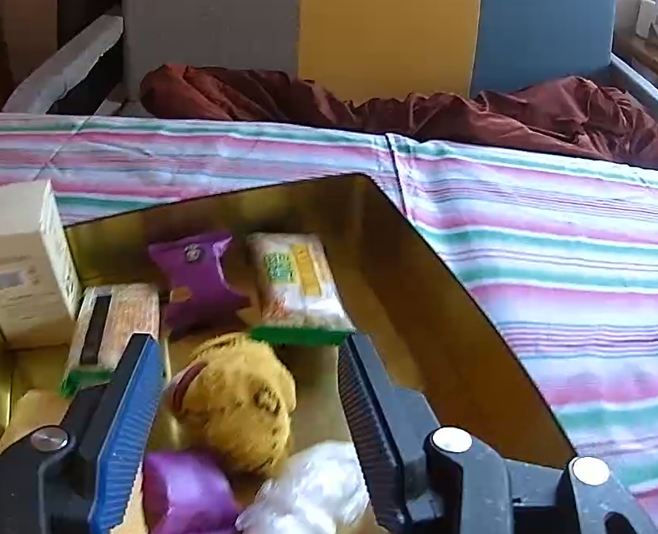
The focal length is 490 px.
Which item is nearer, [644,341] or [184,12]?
[644,341]

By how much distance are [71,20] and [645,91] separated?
130.8 centimetres

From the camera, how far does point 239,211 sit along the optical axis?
341mm

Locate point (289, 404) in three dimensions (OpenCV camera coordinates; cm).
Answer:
(-1.8, 6.9, 24.0)

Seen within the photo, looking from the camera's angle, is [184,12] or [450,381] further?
[184,12]

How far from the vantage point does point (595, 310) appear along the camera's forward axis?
354mm

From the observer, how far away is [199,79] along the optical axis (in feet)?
1.866

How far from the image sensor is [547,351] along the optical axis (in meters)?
0.318

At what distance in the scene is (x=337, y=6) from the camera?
2.875 feet

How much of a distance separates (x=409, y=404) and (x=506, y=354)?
179 mm

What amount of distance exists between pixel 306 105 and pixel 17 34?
1.090 m

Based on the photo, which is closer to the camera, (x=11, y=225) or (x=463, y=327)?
(x=11, y=225)

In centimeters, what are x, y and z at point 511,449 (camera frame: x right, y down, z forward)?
(10.7, 10.5, 25.4)

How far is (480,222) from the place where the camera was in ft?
1.378

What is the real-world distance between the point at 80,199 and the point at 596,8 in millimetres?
1122

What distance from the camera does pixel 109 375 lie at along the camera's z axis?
22.3 cm

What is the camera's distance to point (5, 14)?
102.9 cm

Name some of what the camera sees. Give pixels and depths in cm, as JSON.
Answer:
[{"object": "maroon blanket", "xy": [418, 110], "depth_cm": 53.5}, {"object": "golden tin tray", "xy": [426, 265], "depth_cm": 31.1}, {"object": "purple wrapped snack", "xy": [200, 280], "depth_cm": 30.1}, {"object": "tall cream carton", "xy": [17, 265], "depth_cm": 22.9}, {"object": "fuzzy yellow plush toy", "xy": [239, 395], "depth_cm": 21.7}]
